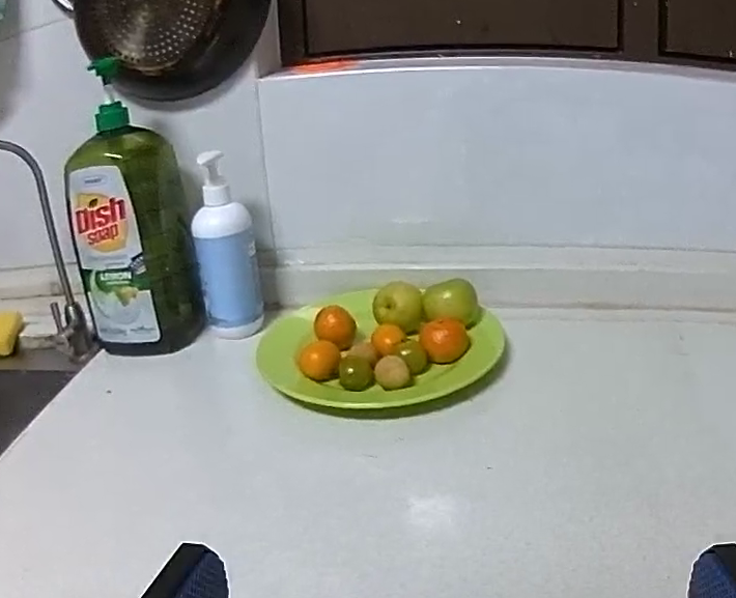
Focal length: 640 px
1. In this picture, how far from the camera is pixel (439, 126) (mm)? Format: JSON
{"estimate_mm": 618}
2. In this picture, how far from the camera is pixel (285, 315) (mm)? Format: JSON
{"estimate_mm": 697}
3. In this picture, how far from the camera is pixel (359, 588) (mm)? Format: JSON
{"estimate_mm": 337}
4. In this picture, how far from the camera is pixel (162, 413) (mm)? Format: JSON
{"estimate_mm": 531}
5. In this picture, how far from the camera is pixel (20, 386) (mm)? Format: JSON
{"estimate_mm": 640}
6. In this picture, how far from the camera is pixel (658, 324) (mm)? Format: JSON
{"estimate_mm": 600}
